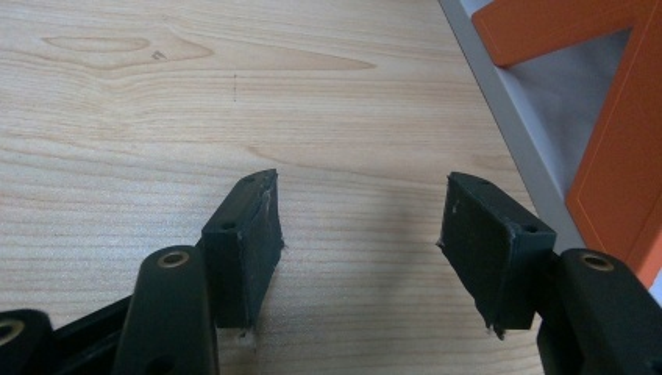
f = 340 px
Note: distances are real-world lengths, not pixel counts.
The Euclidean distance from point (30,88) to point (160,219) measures 7 centimeters.
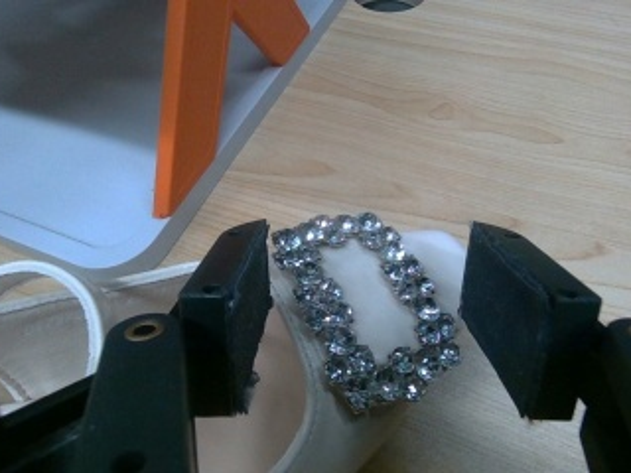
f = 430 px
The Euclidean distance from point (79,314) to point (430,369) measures 9 centimeters.
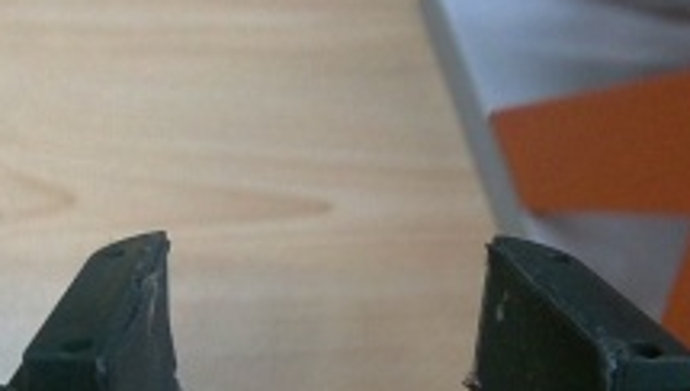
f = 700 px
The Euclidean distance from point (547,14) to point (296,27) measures 10 centimeters.
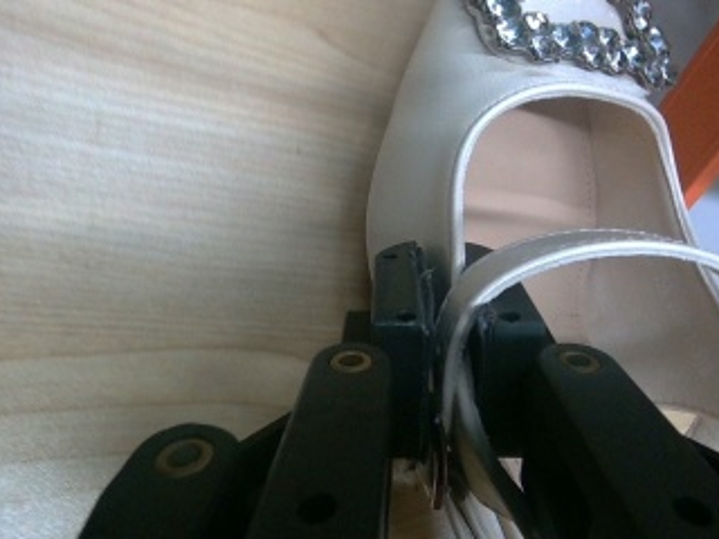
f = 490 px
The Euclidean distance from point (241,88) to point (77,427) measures 10 centimeters.
